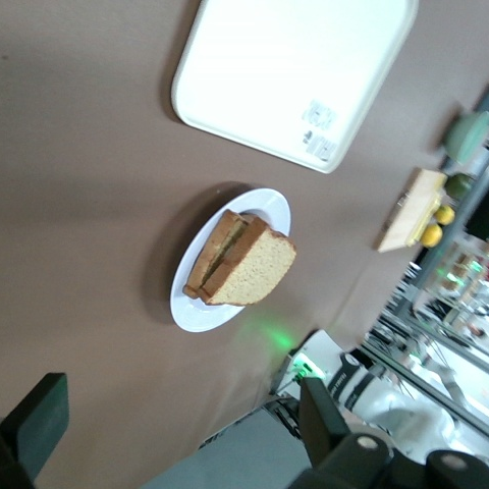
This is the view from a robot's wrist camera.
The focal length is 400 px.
- How much must you move, and which ways, to put your fingers on the slice at (261, 257)? Measure in millimetres.
= right: 72, then up: 25, then forward: 311
- Tell me the gap between the fingertips and the plate at (193, 316). Measure in millimetres. Number only.
= 359
